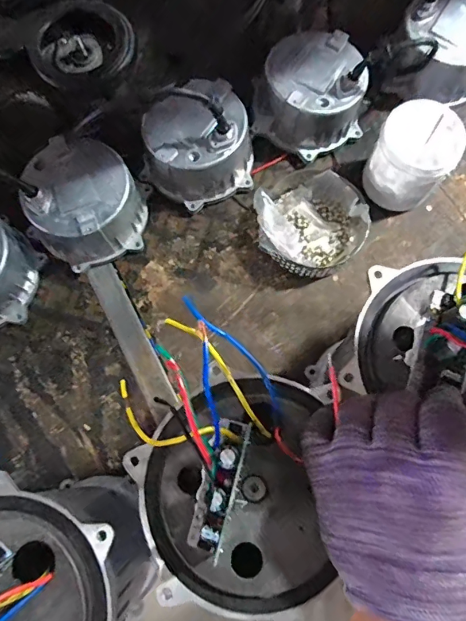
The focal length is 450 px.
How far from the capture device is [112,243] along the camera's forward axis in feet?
1.88

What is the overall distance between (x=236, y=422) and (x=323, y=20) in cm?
61.1

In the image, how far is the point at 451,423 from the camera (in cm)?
23.7

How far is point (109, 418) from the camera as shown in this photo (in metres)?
0.56

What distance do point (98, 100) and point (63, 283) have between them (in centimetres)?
23.6

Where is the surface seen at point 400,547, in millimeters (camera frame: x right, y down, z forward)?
(85, 120, 229)

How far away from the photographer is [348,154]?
646 millimetres

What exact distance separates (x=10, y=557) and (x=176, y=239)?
1.375 ft

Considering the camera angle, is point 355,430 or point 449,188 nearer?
point 355,430

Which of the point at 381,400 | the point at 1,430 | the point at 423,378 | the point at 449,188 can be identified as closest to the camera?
the point at 381,400

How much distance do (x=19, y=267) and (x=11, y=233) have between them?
44mm

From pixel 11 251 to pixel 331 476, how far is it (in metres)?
0.46

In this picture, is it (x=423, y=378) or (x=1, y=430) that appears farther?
(x=1, y=430)

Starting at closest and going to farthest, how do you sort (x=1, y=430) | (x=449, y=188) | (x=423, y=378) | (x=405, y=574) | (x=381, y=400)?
(x=405, y=574) < (x=381, y=400) < (x=423, y=378) < (x=1, y=430) < (x=449, y=188)

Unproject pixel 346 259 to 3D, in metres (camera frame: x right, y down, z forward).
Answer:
(0.147, -0.067, 0.587)

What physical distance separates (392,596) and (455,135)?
0.51 m

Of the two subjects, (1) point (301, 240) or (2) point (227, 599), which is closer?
(2) point (227, 599)

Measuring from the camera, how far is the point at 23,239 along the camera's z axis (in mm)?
600

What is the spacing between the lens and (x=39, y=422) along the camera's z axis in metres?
0.55

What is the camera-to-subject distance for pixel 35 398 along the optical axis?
0.56 meters

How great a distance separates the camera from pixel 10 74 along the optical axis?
1.943 ft

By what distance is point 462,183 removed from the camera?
639 mm

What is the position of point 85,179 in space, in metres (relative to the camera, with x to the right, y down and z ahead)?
(-0.181, -0.160, 0.554)
